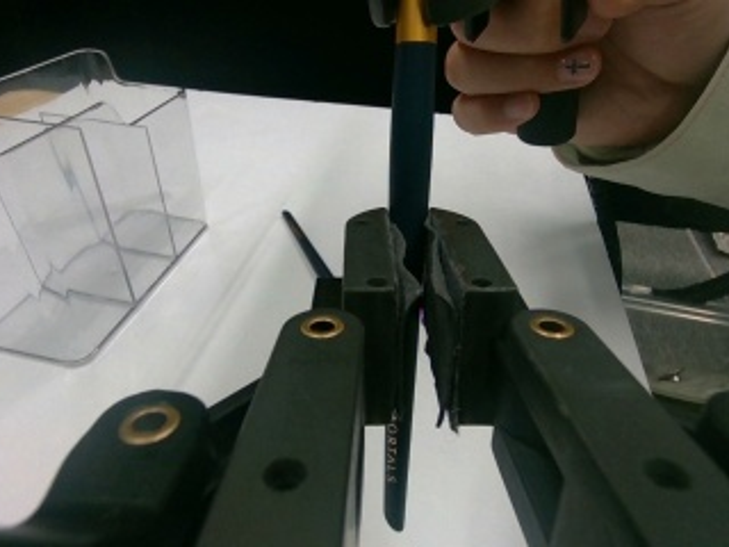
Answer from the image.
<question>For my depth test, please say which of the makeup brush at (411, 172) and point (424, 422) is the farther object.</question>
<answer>point (424, 422)</answer>
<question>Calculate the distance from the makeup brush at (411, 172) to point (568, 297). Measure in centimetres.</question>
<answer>21.9</answer>
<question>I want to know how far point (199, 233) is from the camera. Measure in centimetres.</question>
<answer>31.1</answer>
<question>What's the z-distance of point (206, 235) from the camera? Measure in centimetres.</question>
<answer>31.3</answer>
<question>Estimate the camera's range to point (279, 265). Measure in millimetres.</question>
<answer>291</answer>
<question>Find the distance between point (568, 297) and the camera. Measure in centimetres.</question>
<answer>27.8</answer>
